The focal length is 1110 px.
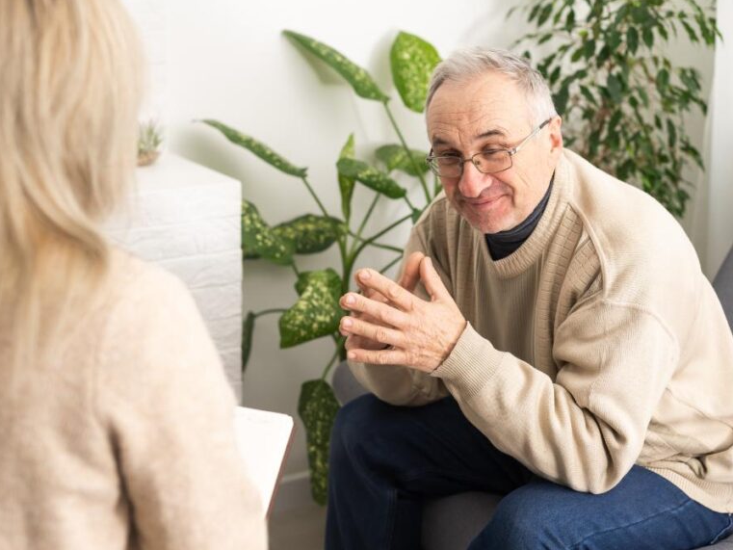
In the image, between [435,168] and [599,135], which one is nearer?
[435,168]

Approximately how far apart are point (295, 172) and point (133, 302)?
151cm

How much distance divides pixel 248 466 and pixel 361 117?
1508 millimetres

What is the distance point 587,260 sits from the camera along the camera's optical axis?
1.71 m

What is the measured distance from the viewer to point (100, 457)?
3.06 feet

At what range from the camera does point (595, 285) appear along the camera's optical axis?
1681mm

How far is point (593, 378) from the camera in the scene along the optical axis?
5.34 ft

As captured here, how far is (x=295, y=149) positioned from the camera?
2.66m

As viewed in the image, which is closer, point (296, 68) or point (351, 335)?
point (351, 335)

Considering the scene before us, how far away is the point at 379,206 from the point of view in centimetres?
281

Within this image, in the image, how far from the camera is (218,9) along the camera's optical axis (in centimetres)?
248

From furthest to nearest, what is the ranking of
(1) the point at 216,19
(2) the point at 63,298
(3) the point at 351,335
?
(1) the point at 216,19, (3) the point at 351,335, (2) the point at 63,298

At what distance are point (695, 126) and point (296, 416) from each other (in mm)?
1385

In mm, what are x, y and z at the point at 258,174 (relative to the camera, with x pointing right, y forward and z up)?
(-256, 2625, 237)

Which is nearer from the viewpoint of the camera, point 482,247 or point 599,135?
point 482,247

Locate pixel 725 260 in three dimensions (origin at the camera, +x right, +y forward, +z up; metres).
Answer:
(0.74, 2.29, 0.03)

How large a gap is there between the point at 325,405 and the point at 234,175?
579 mm

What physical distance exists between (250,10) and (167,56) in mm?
224

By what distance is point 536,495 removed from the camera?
1656 mm

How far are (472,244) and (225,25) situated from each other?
2.96 feet

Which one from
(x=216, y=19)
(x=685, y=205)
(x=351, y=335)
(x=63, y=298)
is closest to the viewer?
(x=63, y=298)

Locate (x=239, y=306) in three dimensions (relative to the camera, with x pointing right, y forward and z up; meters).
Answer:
(-0.27, 2.38, -0.07)

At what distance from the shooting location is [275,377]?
278cm
